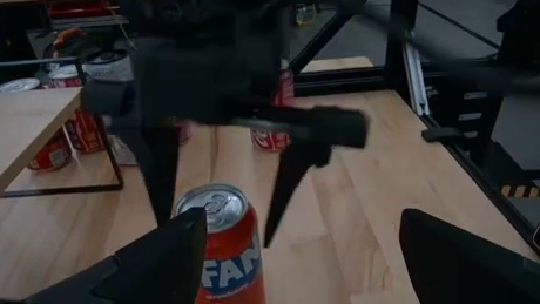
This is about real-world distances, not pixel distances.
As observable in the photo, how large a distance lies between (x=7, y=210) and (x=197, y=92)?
439mm

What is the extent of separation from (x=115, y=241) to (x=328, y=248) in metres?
0.235

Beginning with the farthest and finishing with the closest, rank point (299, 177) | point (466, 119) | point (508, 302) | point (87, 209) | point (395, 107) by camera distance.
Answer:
point (466, 119) > point (395, 107) > point (87, 209) > point (299, 177) > point (508, 302)

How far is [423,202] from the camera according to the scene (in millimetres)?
444

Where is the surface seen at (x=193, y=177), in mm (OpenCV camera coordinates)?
(-104, 35, 516)

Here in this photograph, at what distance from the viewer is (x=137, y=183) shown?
512 millimetres

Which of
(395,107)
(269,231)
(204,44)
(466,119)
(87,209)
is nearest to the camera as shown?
(204,44)

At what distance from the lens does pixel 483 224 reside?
1.334 feet

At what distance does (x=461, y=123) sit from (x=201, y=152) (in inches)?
20.17

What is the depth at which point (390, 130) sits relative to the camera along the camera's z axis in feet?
1.920

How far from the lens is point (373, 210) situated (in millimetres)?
438

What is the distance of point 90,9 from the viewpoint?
313.6 centimetres

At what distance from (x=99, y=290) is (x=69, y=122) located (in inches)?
22.28

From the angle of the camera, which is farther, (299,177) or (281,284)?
(281,284)

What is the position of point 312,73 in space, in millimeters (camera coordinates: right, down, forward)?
(83, -152, 743)

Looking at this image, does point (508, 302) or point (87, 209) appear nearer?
point (508, 302)

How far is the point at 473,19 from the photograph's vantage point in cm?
351.5

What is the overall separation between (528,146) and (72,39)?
103.20 inches

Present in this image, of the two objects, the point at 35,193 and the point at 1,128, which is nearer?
the point at 1,128

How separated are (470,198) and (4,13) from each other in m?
3.377

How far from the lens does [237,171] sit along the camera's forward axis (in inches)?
20.45

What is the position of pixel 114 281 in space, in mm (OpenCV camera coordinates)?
(-27, 22, 64)

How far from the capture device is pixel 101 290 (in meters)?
0.061
